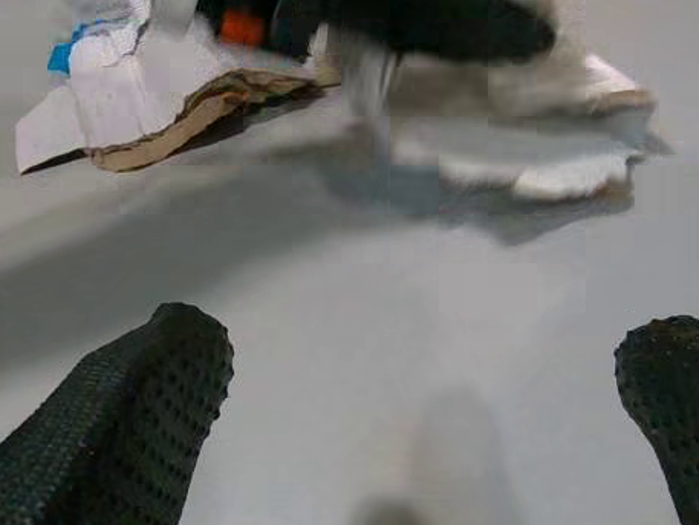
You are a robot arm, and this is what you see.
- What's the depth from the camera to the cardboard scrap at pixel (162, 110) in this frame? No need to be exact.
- 31 centimetres
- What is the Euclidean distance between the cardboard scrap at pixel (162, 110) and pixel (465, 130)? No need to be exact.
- 15 centimetres
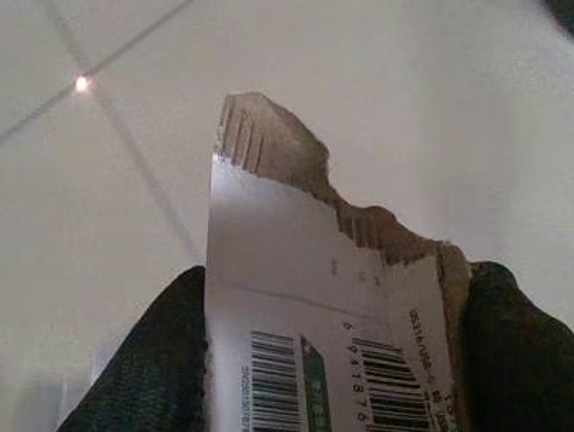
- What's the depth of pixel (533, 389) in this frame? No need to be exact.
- 7 centimetres
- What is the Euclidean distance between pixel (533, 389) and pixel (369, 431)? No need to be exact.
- 2 centimetres
